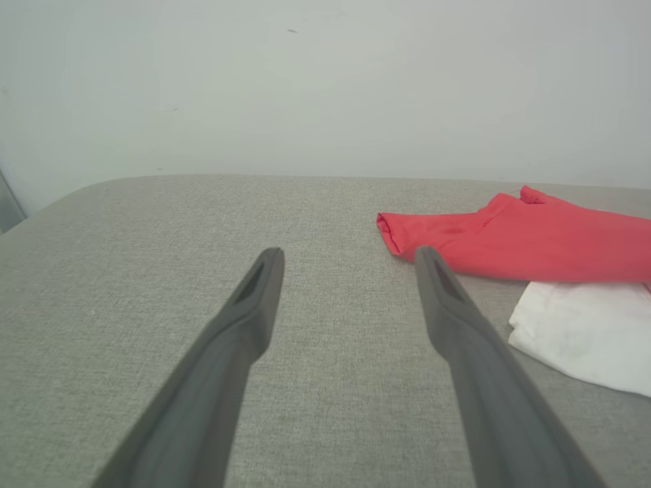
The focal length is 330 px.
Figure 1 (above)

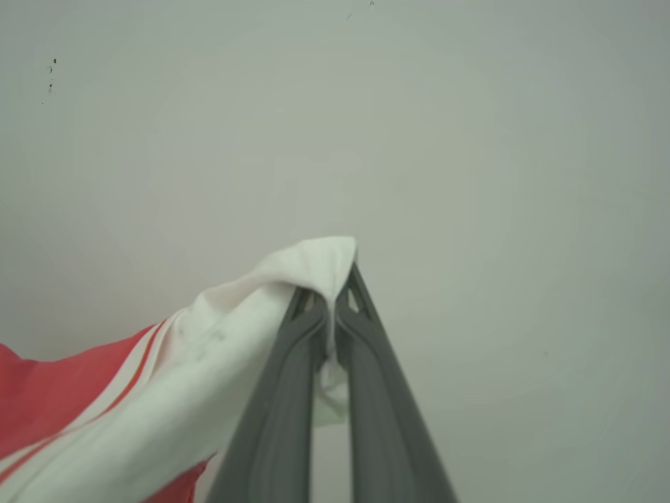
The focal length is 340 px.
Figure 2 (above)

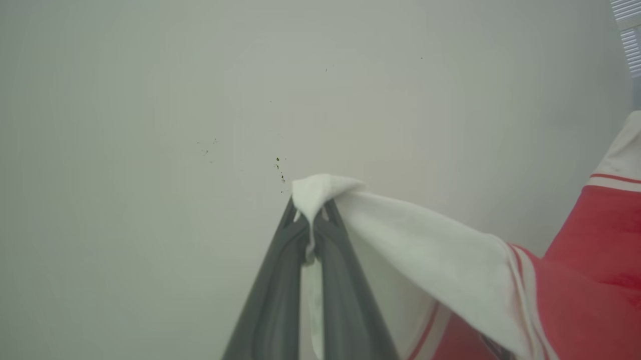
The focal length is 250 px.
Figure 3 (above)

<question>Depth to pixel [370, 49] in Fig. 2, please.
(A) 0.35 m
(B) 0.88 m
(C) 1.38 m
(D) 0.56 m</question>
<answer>A</answer>
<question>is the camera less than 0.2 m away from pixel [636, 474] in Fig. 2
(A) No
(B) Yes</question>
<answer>A</answer>
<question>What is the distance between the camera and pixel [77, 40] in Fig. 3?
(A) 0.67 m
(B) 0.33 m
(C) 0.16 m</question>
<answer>B</answer>
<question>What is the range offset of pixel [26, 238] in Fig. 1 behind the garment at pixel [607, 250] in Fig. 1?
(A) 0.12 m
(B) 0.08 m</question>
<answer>A</answer>
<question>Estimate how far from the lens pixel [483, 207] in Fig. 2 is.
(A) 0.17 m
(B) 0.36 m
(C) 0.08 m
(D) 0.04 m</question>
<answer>B</answer>
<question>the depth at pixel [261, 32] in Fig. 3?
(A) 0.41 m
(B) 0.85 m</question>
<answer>A</answer>
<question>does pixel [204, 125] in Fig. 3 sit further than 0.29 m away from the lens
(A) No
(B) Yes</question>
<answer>B</answer>
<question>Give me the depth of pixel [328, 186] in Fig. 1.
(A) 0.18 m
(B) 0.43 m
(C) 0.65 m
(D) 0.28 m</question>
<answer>B</answer>
